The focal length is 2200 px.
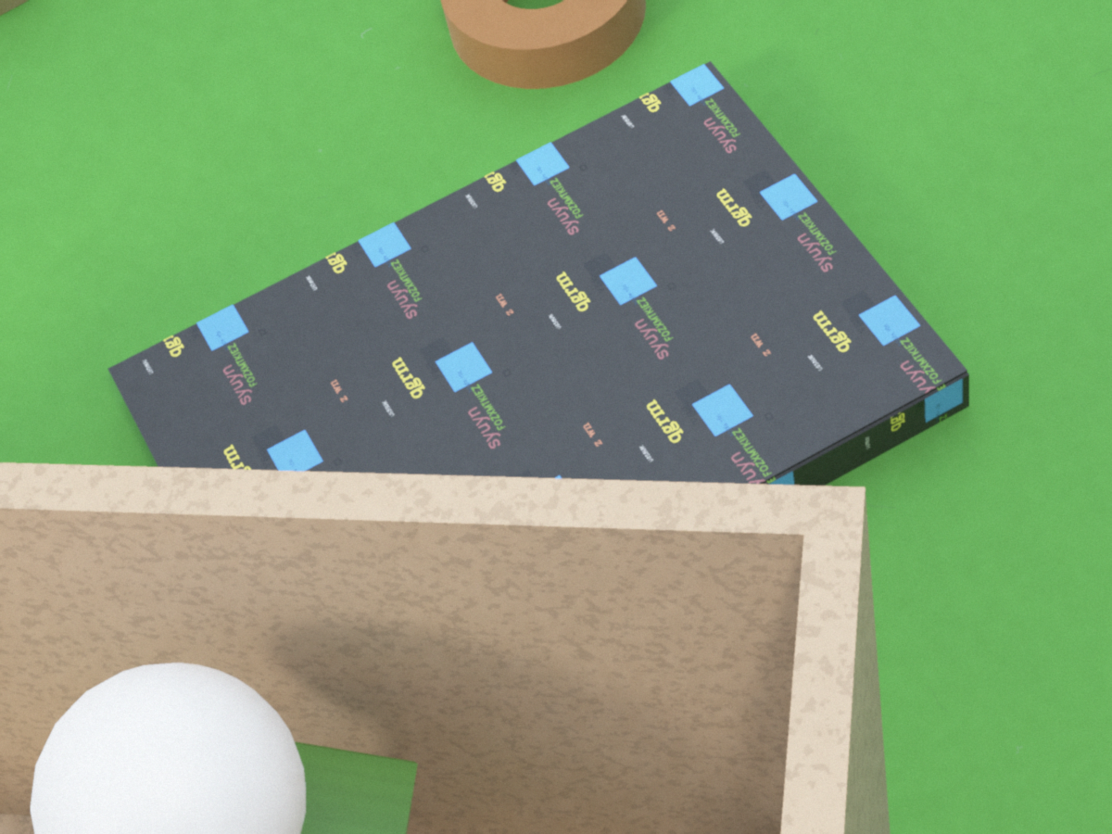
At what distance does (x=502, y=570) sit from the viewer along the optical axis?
0.454 m

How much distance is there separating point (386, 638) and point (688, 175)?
9.50 inches

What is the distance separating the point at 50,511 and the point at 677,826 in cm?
18.7

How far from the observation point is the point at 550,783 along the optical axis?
54.3 centimetres

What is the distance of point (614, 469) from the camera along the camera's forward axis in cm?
62.4

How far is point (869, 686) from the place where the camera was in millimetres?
462

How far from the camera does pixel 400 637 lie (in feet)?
1.595

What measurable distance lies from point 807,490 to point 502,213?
0.271m

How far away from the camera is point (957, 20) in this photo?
721 millimetres

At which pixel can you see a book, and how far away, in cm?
[573, 326], 65.4 cm

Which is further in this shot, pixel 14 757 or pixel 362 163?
pixel 362 163

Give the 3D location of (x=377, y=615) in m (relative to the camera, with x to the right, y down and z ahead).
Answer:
(-0.039, 0.043, 0.479)

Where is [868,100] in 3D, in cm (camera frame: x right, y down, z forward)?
(10.0, -10.2, 70.8)

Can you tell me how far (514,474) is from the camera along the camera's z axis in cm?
62.8

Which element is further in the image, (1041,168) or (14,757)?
(1041,168)

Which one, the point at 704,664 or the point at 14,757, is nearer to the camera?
the point at 704,664

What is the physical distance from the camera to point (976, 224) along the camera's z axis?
26.53 inches

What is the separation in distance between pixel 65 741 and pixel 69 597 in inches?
2.04
